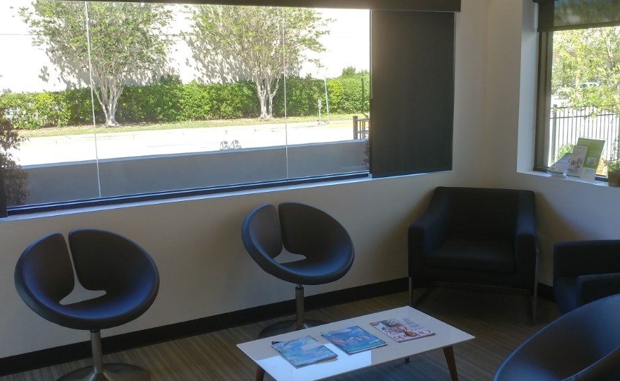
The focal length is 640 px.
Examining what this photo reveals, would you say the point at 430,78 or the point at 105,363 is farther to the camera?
the point at 430,78

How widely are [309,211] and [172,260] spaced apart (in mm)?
1048

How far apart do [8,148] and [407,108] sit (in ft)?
9.82

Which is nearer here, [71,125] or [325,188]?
[71,125]

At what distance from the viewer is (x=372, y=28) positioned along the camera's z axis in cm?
503

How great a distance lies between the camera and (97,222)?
13.9 feet

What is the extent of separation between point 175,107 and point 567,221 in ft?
10.2

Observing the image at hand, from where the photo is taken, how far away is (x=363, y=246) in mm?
5252

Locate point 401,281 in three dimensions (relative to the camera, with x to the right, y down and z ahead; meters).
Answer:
(0.78, 0.78, 5.48)

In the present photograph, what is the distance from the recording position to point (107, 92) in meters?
4.26

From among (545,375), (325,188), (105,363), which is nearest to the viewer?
(545,375)

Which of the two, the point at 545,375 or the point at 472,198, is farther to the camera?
the point at 472,198

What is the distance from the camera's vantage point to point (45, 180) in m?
4.19

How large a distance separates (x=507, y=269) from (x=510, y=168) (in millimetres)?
1166

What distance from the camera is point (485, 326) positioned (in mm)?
4676

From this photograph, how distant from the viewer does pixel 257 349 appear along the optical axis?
3.51 metres

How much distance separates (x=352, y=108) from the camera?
517cm

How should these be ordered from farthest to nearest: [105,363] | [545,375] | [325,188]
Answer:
[325,188], [105,363], [545,375]

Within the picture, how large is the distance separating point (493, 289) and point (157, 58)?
3.09m

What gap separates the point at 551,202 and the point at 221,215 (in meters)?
2.62

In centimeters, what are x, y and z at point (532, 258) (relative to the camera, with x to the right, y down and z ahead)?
(159, 49, 456)

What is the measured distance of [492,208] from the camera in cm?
527

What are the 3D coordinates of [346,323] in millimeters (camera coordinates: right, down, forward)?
(223, 802, 3868)
